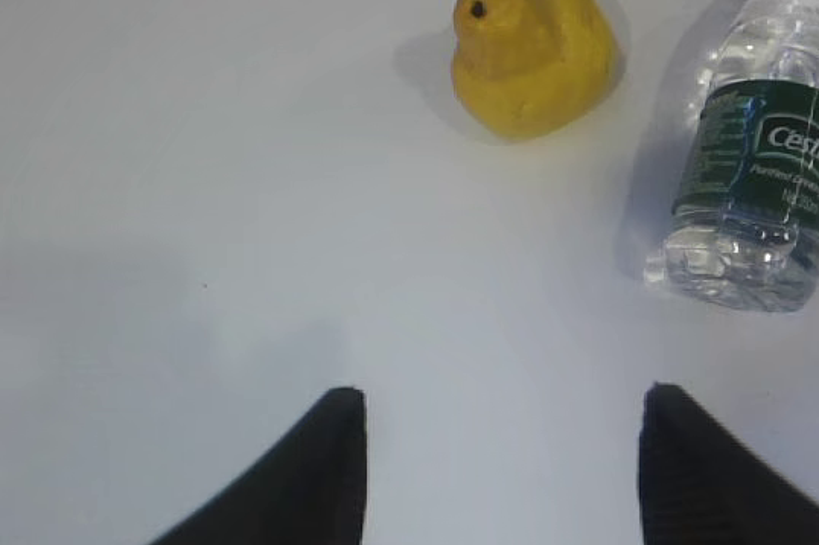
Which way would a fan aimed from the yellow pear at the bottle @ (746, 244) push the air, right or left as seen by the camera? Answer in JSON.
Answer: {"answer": "right"}
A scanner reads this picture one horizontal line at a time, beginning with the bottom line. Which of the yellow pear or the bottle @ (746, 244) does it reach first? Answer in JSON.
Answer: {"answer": "the bottle"}
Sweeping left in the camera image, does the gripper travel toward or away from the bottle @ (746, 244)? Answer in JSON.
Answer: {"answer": "away from"}
